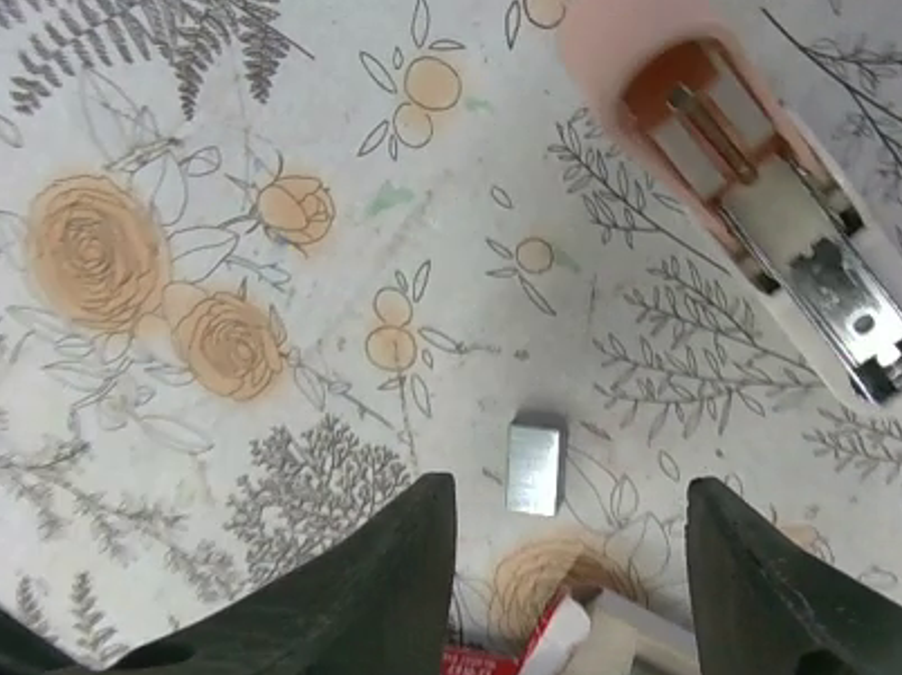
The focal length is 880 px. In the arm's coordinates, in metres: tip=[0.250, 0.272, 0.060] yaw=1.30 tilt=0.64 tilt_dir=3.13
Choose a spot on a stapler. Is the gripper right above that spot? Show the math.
Stapler: pixel (667, 79)
Where the gripper would land: (618, 406)
Offset right in the image ≈ 0.016 m
Offset up in the image ≈ 0.066 m
Image right, in the arm's axes = (cos(yaw), sin(yaw)) = (cos(1.30), sin(1.30)) = (0.267, 0.964)
Image up, in the arm's axes = (-sin(yaw), cos(yaw)) = (-0.964, 0.267)
Move = offset right × image right + offset up × image up = 0.016 × (0.267, 0.964) + 0.066 × (-0.964, 0.267) = (-0.059, 0.033) m
Goal = tip + move = (0.250, 0.272) + (-0.059, 0.033) = (0.191, 0.305) m
Distance to move = √((-0.059)² + 0.033²) = 0.068 m
Lined up (within 0.02 m)? 0.068 ≥ 0.02, so no
